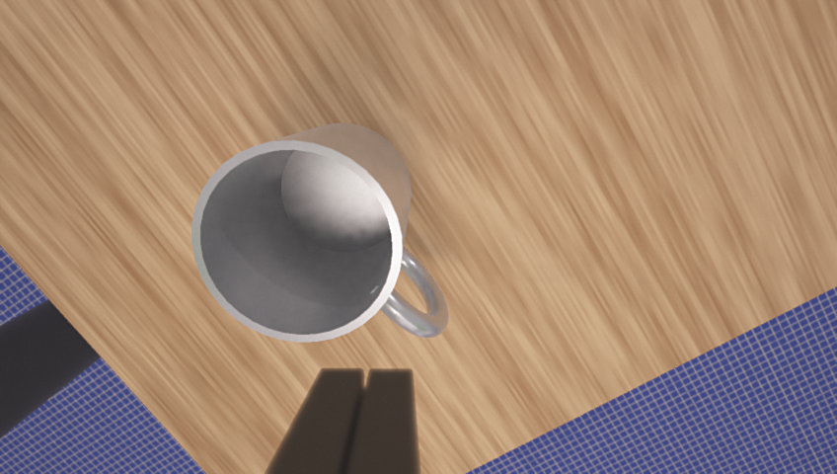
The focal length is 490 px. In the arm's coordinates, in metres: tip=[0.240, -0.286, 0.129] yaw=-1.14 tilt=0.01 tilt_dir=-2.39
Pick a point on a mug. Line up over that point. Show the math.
Mug: at (313, 237)
Going straight down, the gripper lands at: (399, 246)
Gap right in the picture ≈ -0.052 m
Gap up in the picture ≈ -0.025 m
Picture right, in the arm's axes = (cos(yaw), sin(yaw)) = (cos(-1.14), sin(-1.14)) = (0.418, -0.909)
Picture up, in the arm's axes = (-sin(yaw), cos(yaw)) = (0.909, 0.418)
Move = gap right * picture right + gap up * picture up = -0.052 * (0.418, -0.909) + (-0.025) * (0.909, 0.418) = (-0.044, 0.037) m
New position = tip + move = (0.240, -0.286) + (-0.044, 0.037) = (0.196, -0.249) m
Length of the move = sqrt((-0.044)^2 + 0.037^2) = 0.057 m
Lined up to begin with (within 0.02 m)? 0.057 >= 0.02, so no
